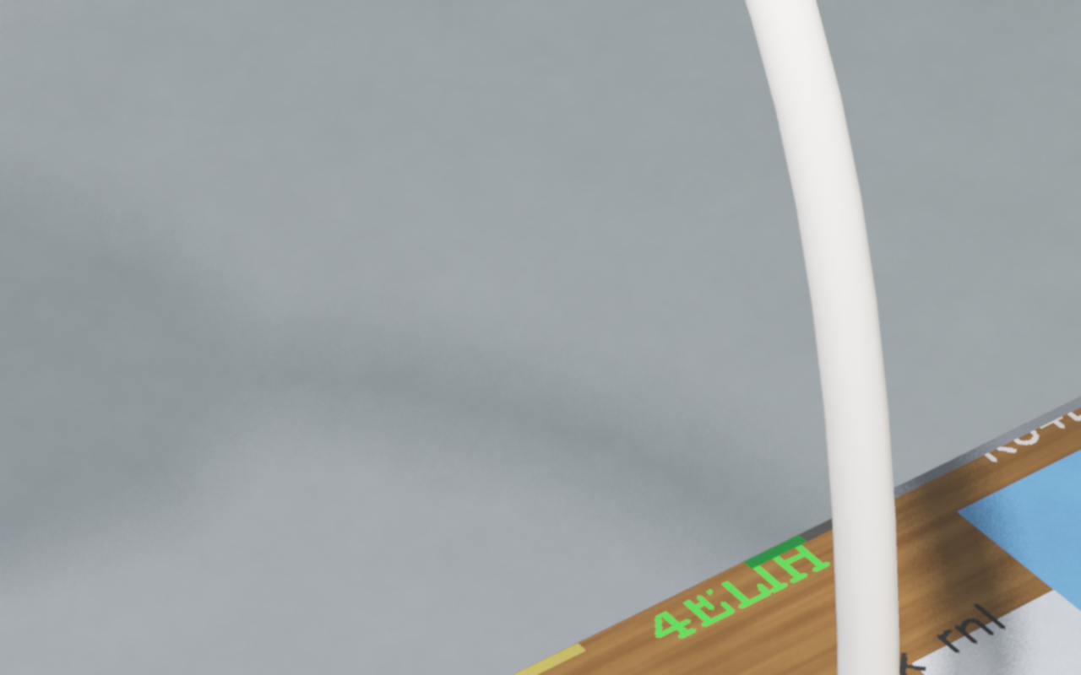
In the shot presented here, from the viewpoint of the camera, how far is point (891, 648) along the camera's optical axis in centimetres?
77.0

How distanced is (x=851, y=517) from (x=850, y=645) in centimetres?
3.3

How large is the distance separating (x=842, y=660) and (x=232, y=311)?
4.325 feet

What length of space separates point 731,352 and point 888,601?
1.285 meters

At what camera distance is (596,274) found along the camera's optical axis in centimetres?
210.0

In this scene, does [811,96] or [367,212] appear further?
[367,212]

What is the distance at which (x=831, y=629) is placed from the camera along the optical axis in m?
0.973

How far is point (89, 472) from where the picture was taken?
1962mm

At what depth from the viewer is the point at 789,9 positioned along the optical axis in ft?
2.262

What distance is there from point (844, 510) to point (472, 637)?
44.38 inches

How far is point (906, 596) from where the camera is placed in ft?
3.225

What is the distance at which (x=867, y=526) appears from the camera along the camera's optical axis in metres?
0.750

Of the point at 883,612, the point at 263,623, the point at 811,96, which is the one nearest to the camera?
the point at 811,96

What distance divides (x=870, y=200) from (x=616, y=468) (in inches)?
11.01

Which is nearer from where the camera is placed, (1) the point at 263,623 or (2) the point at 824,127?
(2) the point at 824,127

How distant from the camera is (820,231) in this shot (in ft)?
2.338

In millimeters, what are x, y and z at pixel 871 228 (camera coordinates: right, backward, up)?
(185, -2136, 61)

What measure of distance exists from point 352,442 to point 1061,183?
18.08 inches

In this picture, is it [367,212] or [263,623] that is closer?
[263,623]

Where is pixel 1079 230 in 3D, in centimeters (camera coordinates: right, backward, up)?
(30.1, -213.7, 6.0)

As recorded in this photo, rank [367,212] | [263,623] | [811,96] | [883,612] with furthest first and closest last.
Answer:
[367,212], [263,623], [883,612], [811,96]

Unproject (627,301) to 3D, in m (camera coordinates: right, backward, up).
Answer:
(0.047, -2.081, 0.020)

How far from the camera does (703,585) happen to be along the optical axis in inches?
38.79
